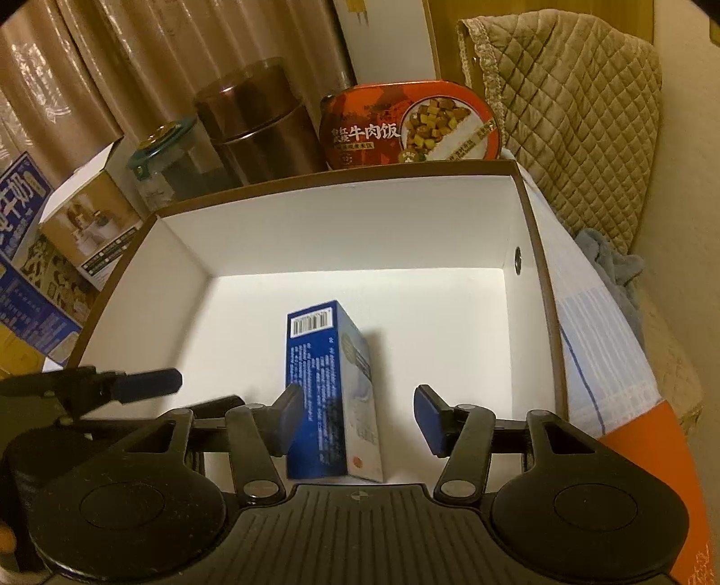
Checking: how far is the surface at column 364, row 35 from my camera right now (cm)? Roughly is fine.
63 cm
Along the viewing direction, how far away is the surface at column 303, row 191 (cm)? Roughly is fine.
25 cm
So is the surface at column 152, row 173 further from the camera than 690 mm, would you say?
no
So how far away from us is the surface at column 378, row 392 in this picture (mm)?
260 mm
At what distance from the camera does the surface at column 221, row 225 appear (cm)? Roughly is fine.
30 cm
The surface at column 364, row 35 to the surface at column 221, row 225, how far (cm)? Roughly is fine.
71 cm
